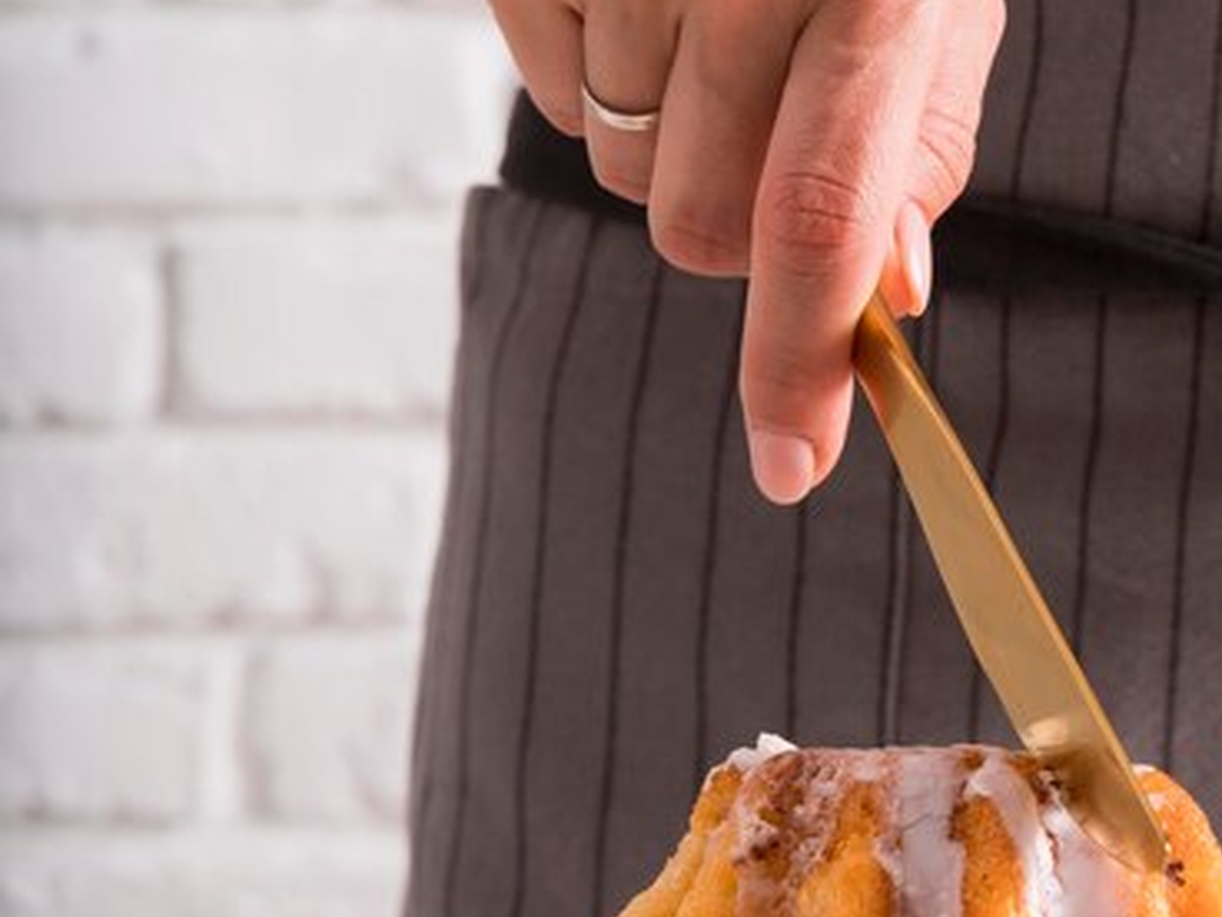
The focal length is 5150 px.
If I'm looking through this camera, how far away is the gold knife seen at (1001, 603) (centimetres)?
85.2 centimetres
